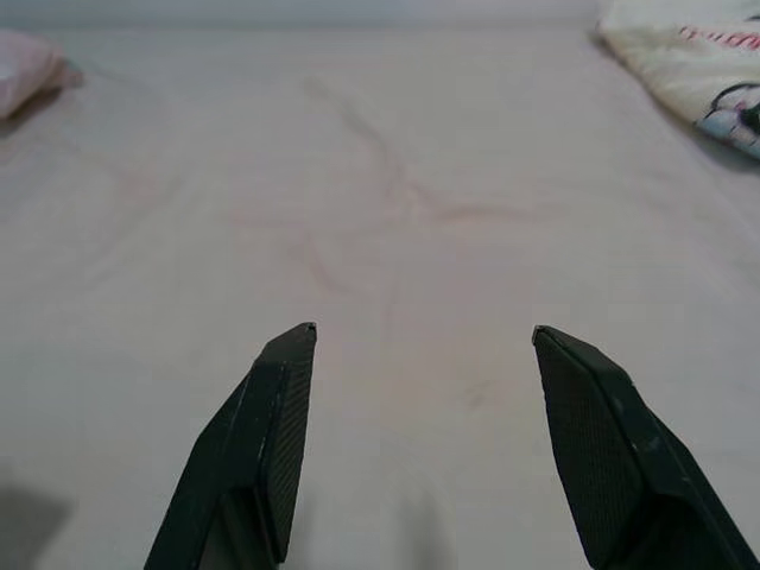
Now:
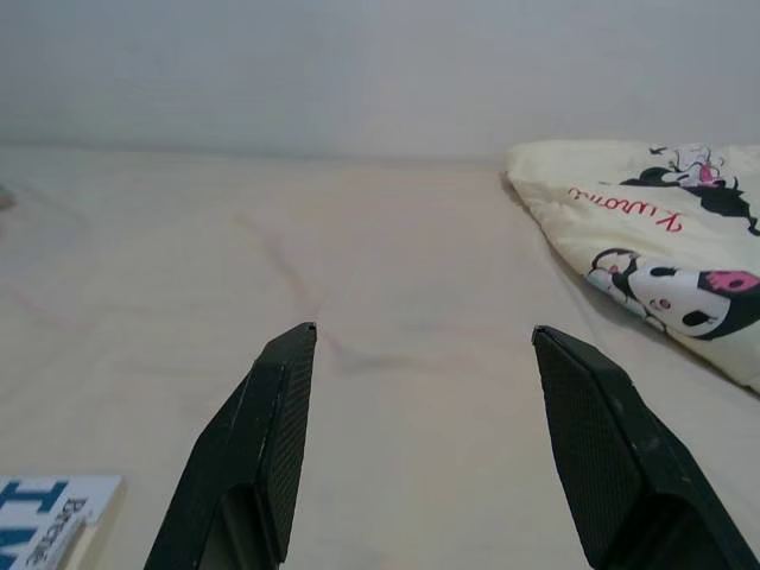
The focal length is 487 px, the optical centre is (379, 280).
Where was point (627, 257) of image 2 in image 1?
[759, 90]
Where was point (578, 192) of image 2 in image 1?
[692, 32]
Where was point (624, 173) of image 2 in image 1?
[745, 11]
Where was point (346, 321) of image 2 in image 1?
[429, 174]
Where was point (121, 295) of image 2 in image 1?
[197, 156]
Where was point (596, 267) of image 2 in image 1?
[717, 108]
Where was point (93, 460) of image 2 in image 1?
[191, 294]
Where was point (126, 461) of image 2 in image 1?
[222, 296]
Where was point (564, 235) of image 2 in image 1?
[675, 79]
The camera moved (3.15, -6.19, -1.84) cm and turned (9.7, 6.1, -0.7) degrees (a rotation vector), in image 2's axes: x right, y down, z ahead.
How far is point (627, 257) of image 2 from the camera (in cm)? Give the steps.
In image 1: (759, 90)
Lens distortion: small
With the camera's turn undone = (759, 90) rotated by (-9.7, -6.1, 0.7) degrees = (668, 193)
Shift in y = 193 - 257 = -64 px
Pixels from centre = 193 - 280 = -87 px
Depth = (focal length * move down - pixels from centre * move ahead) / shift = (487 * (-6.19) - (-87) * (-1.84)) / (-64) = (-3014.53 - 160.08) / (-64) = -3174.61 / (-64) = 49.6 cm
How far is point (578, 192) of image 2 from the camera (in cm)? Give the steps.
In image 1: (692, 32)
Lens distortion: small
With the camera's turn undone = (692, 32) rotated by (-9.7, -6.1, 0.7) degrees = (608, 142)
Shift in y = 142 - 192 = -50 px
Pixels from centre = 142 - 280 = -138 px
Depth = (focal length * move down - pixels from centre * move ahead) / shift = (487 * (-6.19) - (-138) * (-1.84)) / (-50) = (-3014.53 - 253.92) / (-50) = -3268.45 / (-50) = 65.4 cm
